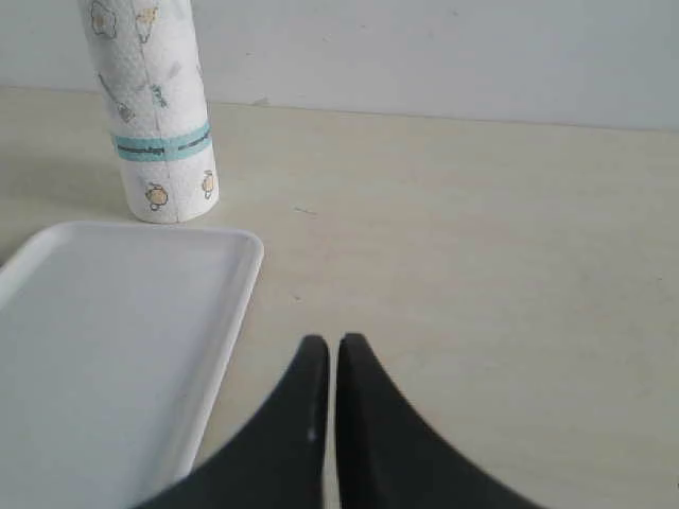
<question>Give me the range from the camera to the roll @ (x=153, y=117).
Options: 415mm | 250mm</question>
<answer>415mm</answer>
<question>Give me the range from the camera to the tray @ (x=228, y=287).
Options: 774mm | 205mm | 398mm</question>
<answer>398mm</answer>
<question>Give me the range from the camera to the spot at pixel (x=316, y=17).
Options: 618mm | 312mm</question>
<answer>618mm</answer>
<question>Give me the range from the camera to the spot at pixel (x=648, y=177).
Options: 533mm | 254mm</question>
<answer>533mm</answer>
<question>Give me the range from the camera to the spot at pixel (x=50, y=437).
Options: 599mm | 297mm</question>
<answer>297mm</answer>
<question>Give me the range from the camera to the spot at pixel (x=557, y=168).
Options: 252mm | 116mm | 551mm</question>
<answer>551mm</answer>
